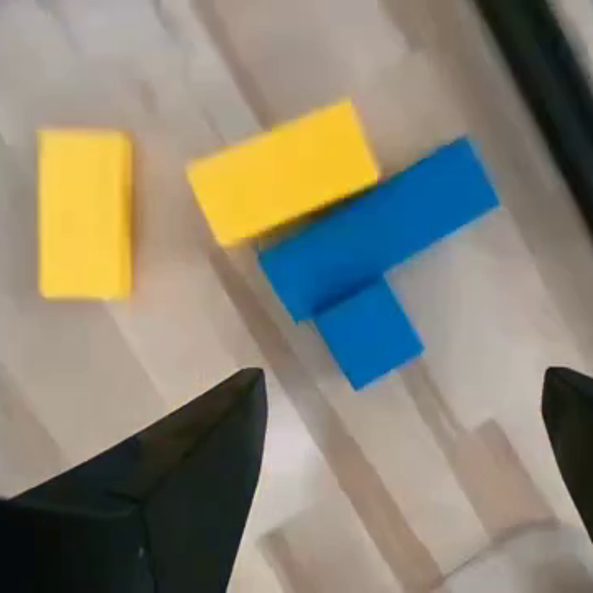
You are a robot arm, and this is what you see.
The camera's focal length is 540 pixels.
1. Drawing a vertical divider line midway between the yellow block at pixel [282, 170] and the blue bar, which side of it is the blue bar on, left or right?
right
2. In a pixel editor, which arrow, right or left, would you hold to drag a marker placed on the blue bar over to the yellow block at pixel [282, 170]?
left
